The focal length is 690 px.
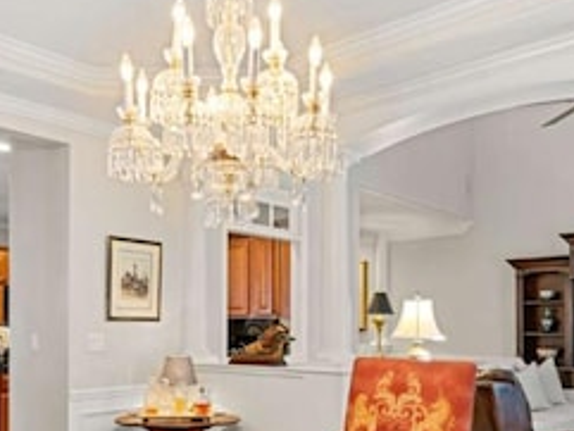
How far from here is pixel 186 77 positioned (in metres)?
2.44

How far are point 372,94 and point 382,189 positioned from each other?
3704 millimetres

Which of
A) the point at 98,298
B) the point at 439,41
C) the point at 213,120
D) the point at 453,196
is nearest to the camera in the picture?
the point at 213,120

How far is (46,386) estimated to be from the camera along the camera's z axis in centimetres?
409

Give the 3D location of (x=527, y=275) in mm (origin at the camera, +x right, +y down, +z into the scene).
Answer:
(2954, 789, 8908)

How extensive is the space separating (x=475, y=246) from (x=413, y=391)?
6976 mm

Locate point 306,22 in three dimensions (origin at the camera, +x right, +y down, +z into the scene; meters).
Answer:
(0.07, -0.88, 3.47)

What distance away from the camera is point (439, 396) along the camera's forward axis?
2.68 meters

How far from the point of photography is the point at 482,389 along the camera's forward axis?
4168mm

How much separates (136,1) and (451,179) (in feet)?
21.3

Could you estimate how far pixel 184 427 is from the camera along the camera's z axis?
3750 mm

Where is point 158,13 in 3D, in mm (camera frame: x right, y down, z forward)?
(-603, -907, 3321)

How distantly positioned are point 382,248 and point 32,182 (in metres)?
6.46

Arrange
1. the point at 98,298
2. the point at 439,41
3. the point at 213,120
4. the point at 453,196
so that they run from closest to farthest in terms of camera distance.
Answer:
1. the point at 213,120
2. the point at 439,41
3. the point at 98,298
4. the point at 453,196

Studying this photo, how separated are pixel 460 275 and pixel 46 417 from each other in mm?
6642

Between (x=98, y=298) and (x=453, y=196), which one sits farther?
(x=453, y=196)

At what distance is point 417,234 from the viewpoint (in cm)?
983

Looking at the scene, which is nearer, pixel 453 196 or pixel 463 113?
pixel 463 113

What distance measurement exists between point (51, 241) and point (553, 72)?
2875 mm

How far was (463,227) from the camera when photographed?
31.1ft

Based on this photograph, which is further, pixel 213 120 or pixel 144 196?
pixel 144 196

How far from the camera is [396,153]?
795 centimetres

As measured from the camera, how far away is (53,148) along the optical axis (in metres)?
4.26
